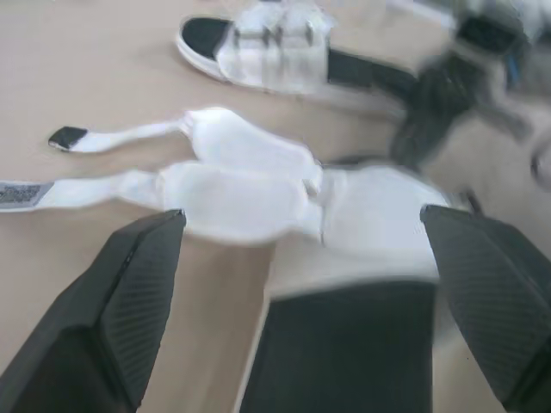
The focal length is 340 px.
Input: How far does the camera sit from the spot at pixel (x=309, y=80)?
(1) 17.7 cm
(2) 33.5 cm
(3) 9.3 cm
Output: (2) 33.5 cm
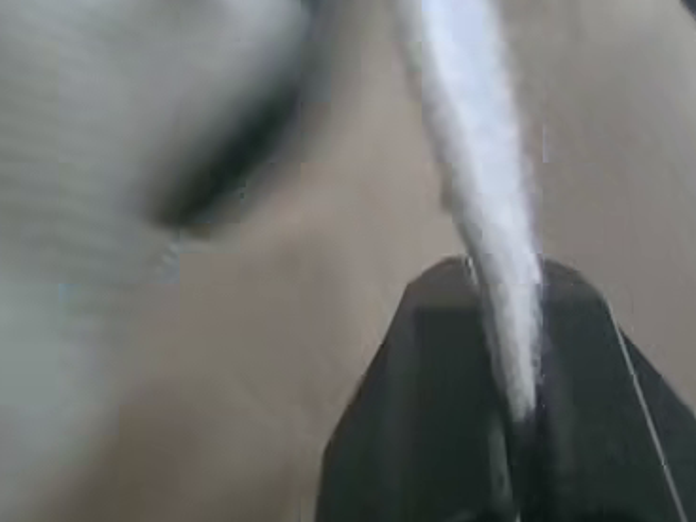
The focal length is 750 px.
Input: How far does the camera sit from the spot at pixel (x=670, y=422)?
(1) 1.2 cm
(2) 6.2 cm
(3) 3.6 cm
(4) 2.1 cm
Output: (2) 6.2 cm
